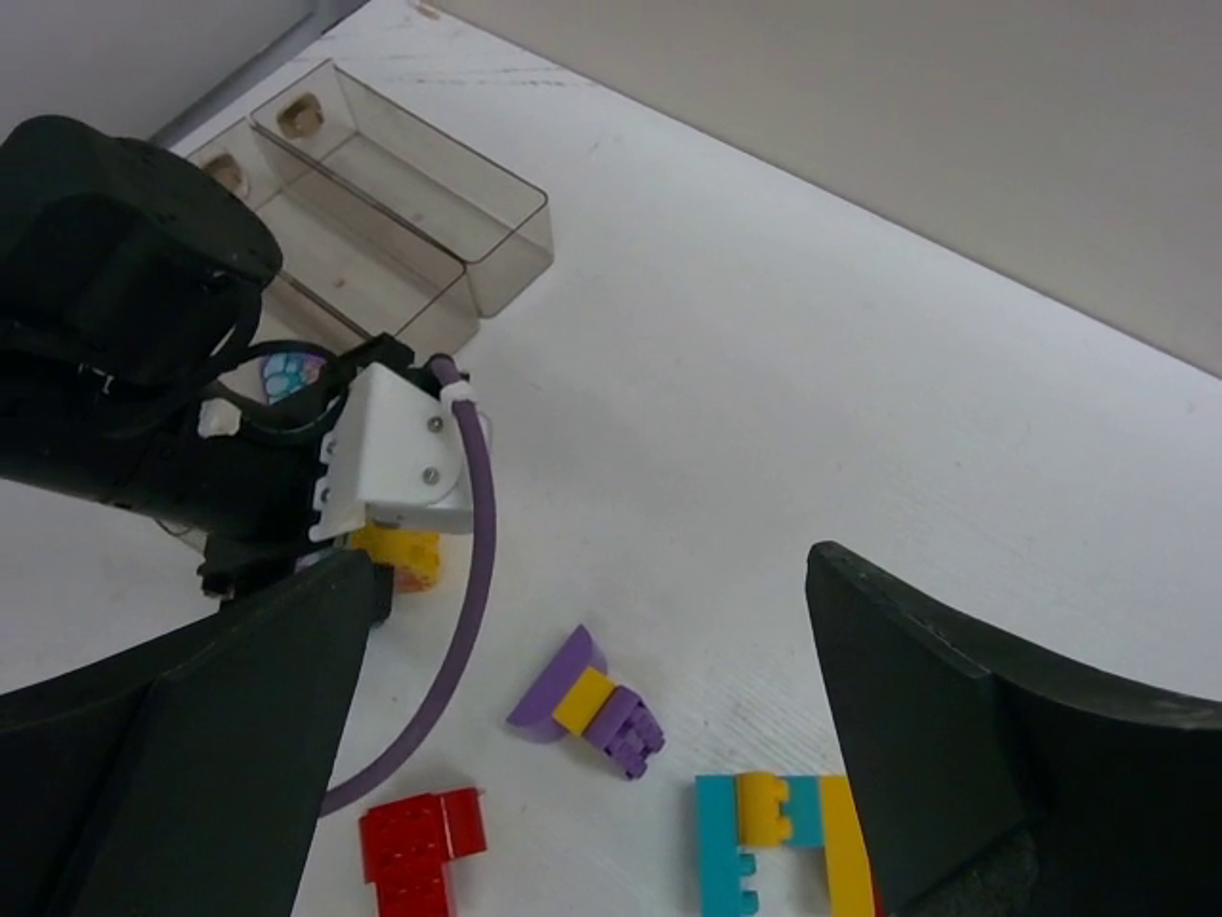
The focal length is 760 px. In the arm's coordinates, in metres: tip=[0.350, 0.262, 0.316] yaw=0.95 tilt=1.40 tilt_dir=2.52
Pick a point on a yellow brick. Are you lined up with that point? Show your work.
Yellow brick: at (587, 696)
Where the gripper would land if lowered vertically: (611, 757)
Gap right in the picture ≈ -0.013 m
Gap up in the picture ≈ 0.031 m
Picture right, in the arm's axes = (cos(yaw), sin(yaw)) = (cos(0.95), sin(0.95)) = (0.582, 0.813)
Picture up, in the arm's axes = (-sin(yaw), cos(yaw)) = (-0.813, 0.582)
Move = gap right · picture right + gap up · picture up = -0.013 · (0.582, 0.813) + 0.031 · (-0.813, 0.582) = (-0.033, 0.007) m
Goal = tip + move = (0.350, 0.262) + (-0.033, 0.007) = (0.317, 0.269) m
Length of the move = √((-0.033)² + 0.007²) = 0.034 m
Lined up (within 0.02 m)? 0.034 ≥ 0.02, so no
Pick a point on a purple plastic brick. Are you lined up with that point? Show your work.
Purple plastic brick: at (579, 654)
Where the gripper would land if lowered vertically: (611, 757)
Gap right in the picture ≈ -0.017 m
Gap up in the picture ≈ 0.054 m
Picture right, in the arm's axes = (cos(yaw), sin(yaw)) = (cos(0.95), sin(0.95)) = (0.582, 0.813)
Picture up, in the arm's axes = (-sin(yaw), cos(yaw)) = (-0.813, 0.582)
Move = gap right · picture right + gap up · picture up = -0.017 · (0.582, 0.813) + 0.054 · (-0.813, 0.582) = (-0.054, 0.018) m
Goal = tip + move = (0.350, 0.262) + (-0.054, 0.018) = (0.296, 0.280) m
Length of the move = √((-0.054)² + 0.018²) = 0.057 m
Lined up (within 0.02 m)? 0.057 ≥ 0.02, so no
